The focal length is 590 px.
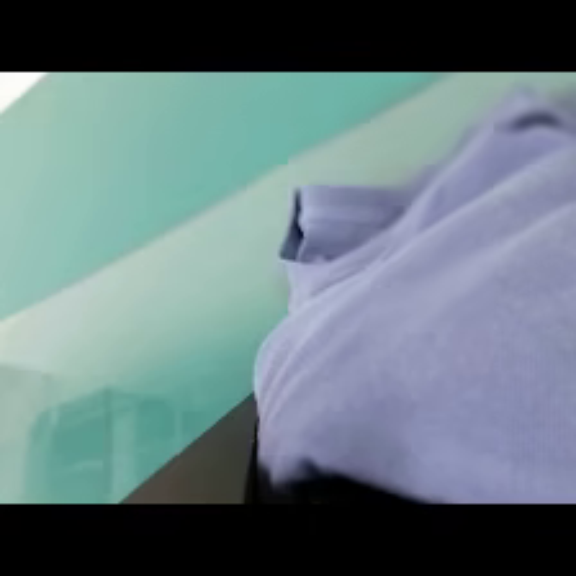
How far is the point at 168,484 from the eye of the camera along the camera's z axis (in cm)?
11.2

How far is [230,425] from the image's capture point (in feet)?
0.460

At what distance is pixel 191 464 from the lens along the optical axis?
119mm
